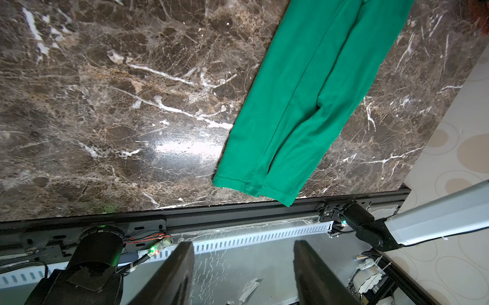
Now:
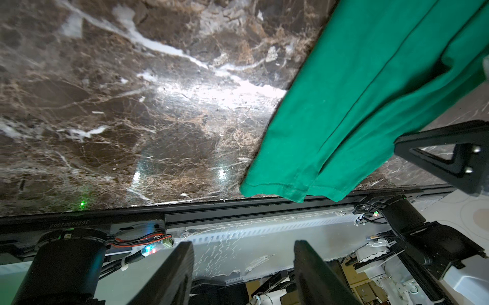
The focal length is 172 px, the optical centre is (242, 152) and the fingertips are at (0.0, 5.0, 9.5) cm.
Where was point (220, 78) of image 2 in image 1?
[199, 121]
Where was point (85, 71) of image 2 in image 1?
[137, 121]
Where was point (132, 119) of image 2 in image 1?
[154, 144]
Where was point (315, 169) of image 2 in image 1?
[265, 170]
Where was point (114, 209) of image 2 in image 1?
[133, 212]
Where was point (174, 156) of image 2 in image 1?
[175, 168]
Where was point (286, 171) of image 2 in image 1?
[245, 170]
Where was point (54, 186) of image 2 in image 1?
[102, 190]
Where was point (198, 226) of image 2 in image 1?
[190, 231]
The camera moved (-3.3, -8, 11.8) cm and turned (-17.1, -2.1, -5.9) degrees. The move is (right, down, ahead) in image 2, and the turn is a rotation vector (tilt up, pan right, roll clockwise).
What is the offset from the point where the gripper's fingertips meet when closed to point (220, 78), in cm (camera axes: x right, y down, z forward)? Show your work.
Match in image 1: (199, 121)
Lens distortion: small, but non-square pixels can throw off triangulation
Depth: about 13.6 cm
Right of the camera: about -1.7 cm
Down from the camera: about -5.5 cm
Offset = (right, down, depth) - fingertips = (-1.7, -5.5, 13.6) - (0.0, 5.0, 9.5) = (-1.7, -10.5, 4.1) cm
Between the fingers? no
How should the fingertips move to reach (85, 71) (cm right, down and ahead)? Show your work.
Match in image 1: (137, 121)
Lens distortion: small
Without the rotation = (137, 121) rotated by (17.1, 2.1, 5.9) degrees = (141, 53)
Shift in x = 141 - 85 = 56 px
Pixels from centre = 141 - 242 = -101 px
Depth = (focal length * move right - pixels from centre * move ahead) / shift = (172 * (-3.3) - (-101) * 11.8) / 56 = (-567.6 - (-1191.8)) / 56 = 624.2 / 56 = 11.1 cm
Right of the camera: about -10.2 cm
Down from the camera: about -5.0 cm
Offset = (right, down, depth) - fingertips = (-10.2, -5.0, 11.1) - (0.0, 5.0, 9.5) = (-10.2, -10.0, 1.6) cm
Between the fingers? no
